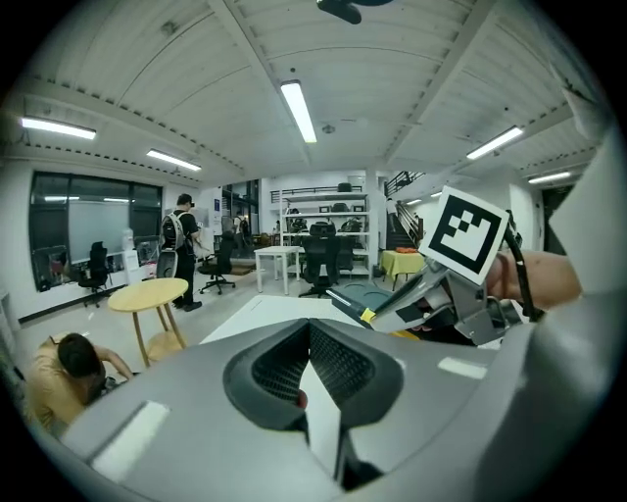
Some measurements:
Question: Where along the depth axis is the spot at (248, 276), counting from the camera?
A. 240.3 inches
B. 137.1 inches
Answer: B. 137.1 inches

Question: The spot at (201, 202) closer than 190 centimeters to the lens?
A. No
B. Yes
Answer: A. No

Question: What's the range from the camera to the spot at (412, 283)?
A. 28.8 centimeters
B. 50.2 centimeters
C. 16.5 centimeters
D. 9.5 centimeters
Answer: C. 16.5 centimeters

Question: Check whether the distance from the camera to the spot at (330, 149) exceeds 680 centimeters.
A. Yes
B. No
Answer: B. No

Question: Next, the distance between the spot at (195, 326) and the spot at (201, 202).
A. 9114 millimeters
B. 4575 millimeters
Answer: B. 4575 millimeters

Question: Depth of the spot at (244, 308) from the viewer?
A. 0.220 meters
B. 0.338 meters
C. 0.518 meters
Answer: C. 0.518 meters

